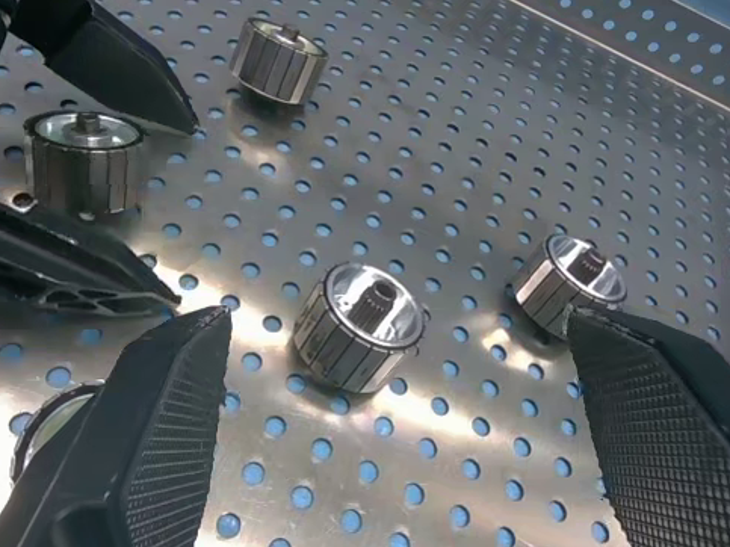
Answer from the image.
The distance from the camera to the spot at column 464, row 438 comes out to 8.0 in.
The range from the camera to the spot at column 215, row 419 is 3.7 in.
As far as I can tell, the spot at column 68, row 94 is 8.7 in from the camera.
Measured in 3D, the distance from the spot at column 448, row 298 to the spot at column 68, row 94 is 6.6 in.
